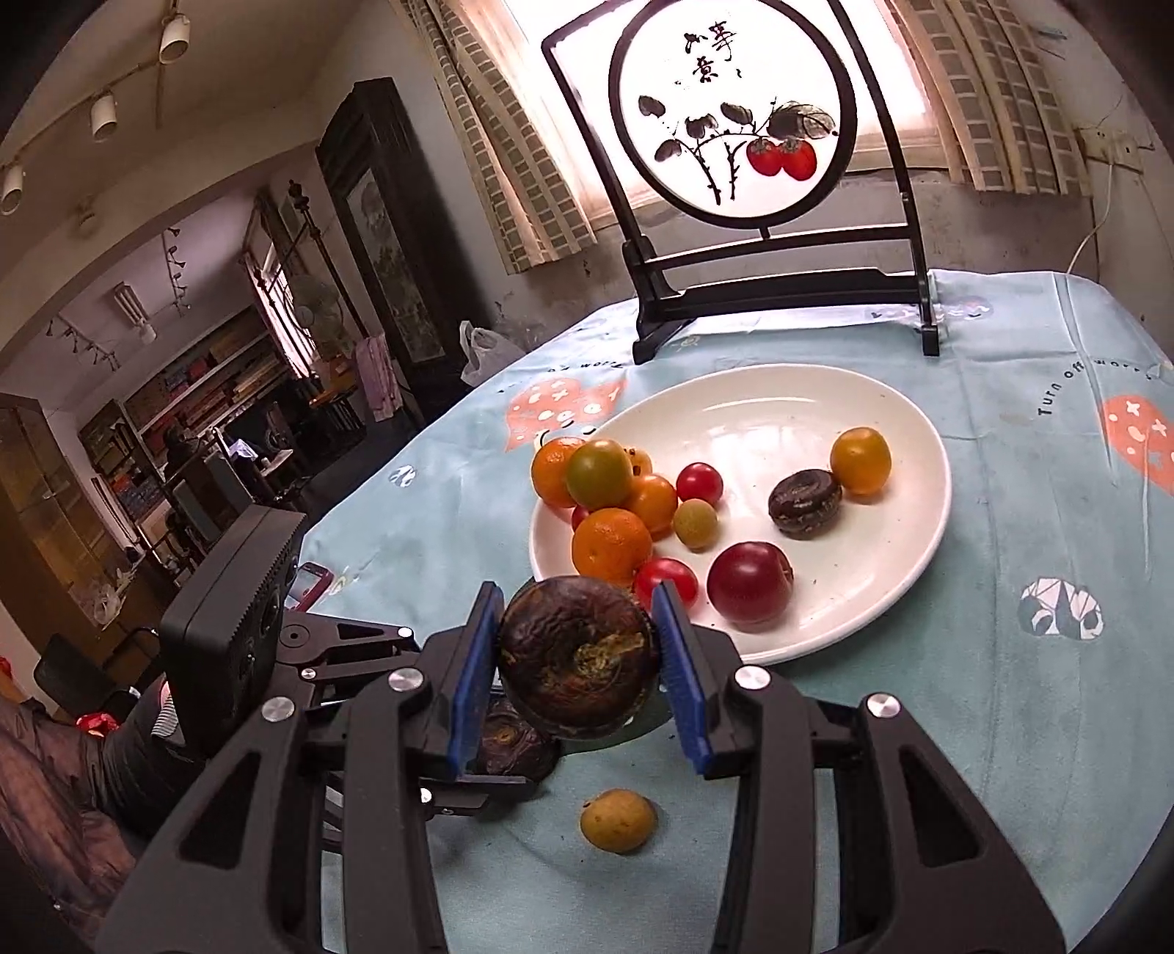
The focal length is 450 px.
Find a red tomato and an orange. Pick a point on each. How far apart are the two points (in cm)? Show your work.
Red tomato: at (698, 481), depth: about 26.2 cm
Orange: at (609, 544), depth: about 23.0 cm
Difference in the image plane: about 6.4 cm
Depth difference = 26.2 - 23.0 = 3.2 cm
Distance = sqrt(difference in the image plane^2 + depth difference^2) = sqrt(6.4^2 + 3.2^2) = 7.2 cm
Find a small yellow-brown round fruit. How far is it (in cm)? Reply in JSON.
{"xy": [617, 820], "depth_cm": 12.9}
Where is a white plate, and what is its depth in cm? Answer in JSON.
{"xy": [768, 422], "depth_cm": 31.6}
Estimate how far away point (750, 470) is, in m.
0.29
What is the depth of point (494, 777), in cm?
15.6
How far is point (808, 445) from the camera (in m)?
0.28
